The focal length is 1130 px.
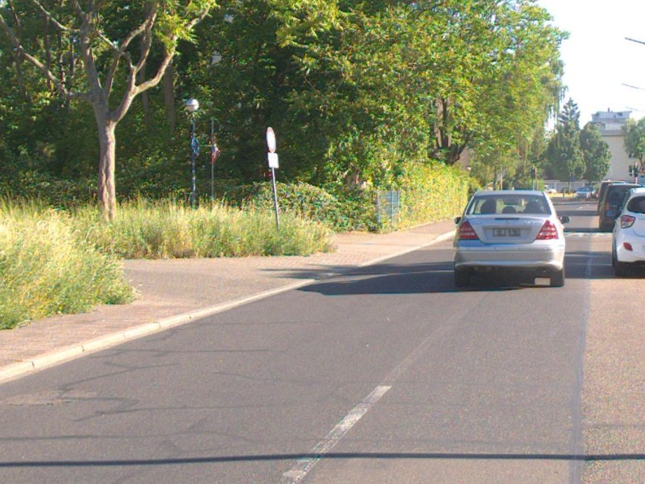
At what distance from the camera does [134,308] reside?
15995 millimetres

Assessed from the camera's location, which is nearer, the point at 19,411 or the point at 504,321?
the point at 19,411

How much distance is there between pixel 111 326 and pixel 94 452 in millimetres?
6689

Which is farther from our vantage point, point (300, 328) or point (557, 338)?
point (300, 328)

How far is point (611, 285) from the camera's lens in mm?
17925

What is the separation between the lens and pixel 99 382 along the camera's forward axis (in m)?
9.81

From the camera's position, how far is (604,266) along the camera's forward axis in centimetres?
2251

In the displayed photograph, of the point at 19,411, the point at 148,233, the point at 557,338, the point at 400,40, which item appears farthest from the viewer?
the point at 400,40

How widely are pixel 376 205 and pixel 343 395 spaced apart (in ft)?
96.5

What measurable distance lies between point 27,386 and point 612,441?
513cm

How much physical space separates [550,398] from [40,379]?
14.5ft

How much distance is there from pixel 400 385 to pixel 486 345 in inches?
94.3

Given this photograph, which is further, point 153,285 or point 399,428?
point 153,285

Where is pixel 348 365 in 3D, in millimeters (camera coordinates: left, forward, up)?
(-237, 9973, -1026)

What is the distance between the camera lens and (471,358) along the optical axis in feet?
33.3

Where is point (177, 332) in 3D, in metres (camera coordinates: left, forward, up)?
(1.67, 13.43, -0.99)

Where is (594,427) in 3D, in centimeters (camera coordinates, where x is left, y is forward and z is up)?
(-177, 733, -115)

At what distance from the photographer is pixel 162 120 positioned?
130 feet

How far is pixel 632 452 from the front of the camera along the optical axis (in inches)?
260

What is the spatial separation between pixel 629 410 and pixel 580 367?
1.86m

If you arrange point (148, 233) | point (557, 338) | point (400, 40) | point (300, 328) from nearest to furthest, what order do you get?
point (557, 338), point (300, 328), point (148, 233), point (400, 40)

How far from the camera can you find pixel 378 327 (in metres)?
12.9

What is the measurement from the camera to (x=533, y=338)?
11.5m
